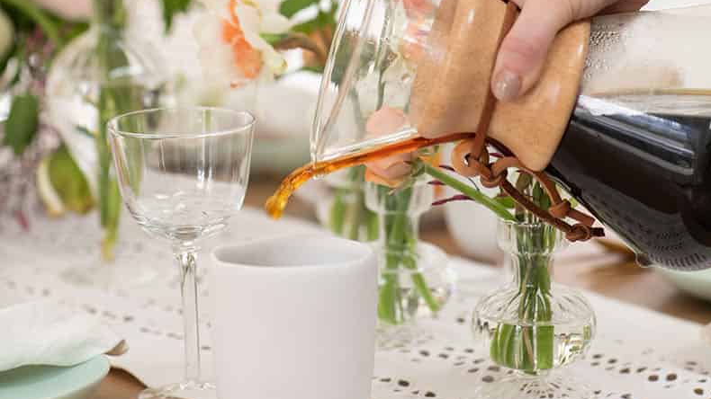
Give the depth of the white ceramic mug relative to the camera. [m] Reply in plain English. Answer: The white ceramic mug is at a depth of 1.10 m.
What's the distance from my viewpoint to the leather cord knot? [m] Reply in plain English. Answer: The distance between the camera and the leather cord knot comes out to 1.09 m.
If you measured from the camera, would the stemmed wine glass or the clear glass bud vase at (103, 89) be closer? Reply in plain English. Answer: Of the stemmed wine glass and the clear glass bud vase at (103, 89), nearest the camera position is the stemmed wine glass.
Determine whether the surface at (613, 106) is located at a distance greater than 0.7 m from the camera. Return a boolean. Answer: true
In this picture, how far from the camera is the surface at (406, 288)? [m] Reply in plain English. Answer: The estimated depth of the surface at (406, 288) from the camera is 1.33 m.
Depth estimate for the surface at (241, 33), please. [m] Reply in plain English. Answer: The surface at (241, 33) is at a depth of 1.29 m.
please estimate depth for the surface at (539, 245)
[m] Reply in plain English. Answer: The surface at (539, 245) appears at a camera distance of 1.20 m.
